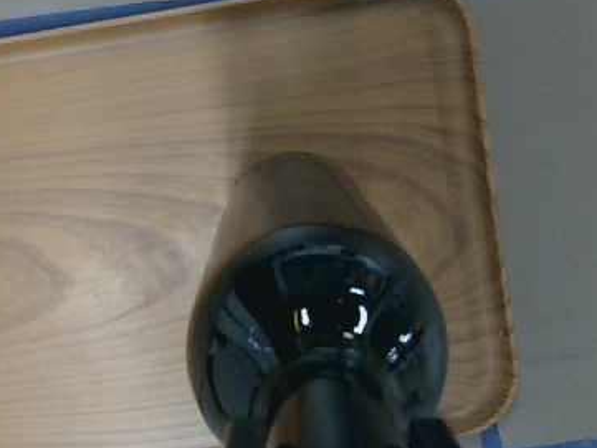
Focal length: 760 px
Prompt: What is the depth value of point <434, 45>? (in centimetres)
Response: Roughly 35.5 centimetres.

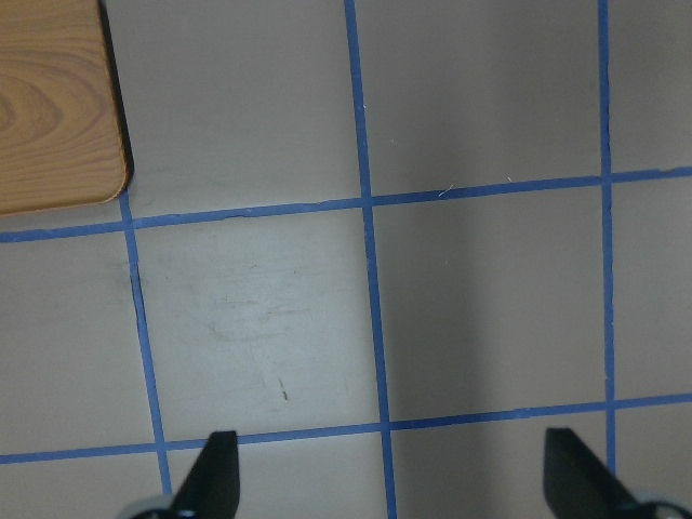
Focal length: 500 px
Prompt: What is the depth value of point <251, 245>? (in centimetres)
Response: Roughly 50.7 centimetres.

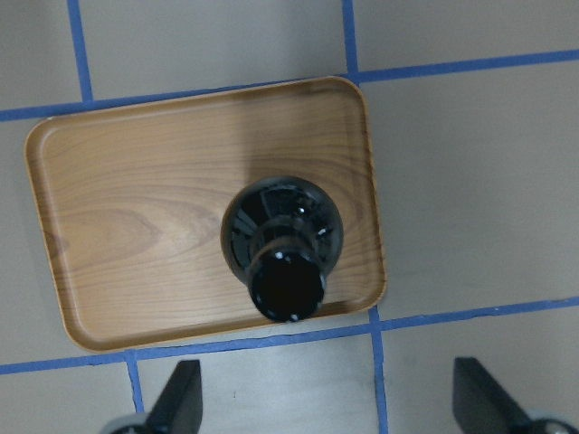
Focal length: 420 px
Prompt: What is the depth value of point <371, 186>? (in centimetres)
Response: Roughly 39.7 centimetres.

